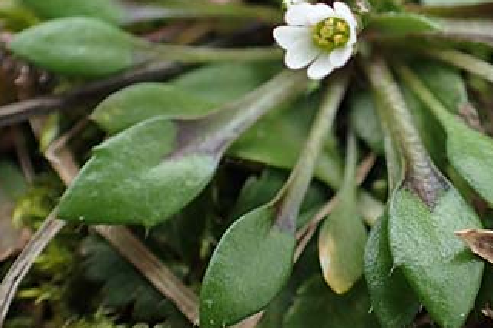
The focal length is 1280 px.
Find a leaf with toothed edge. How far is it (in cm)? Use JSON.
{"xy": [164, 159], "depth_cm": 6.6}
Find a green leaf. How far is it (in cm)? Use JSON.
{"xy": [265, 236], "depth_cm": 6.4}
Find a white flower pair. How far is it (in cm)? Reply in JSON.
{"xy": [321, 20], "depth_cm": 6.5}
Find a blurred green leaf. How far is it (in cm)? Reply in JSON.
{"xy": [76, 46], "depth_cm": 7.0}
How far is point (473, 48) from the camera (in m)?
0.074
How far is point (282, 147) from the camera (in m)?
0.070
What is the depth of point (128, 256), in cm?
6.9
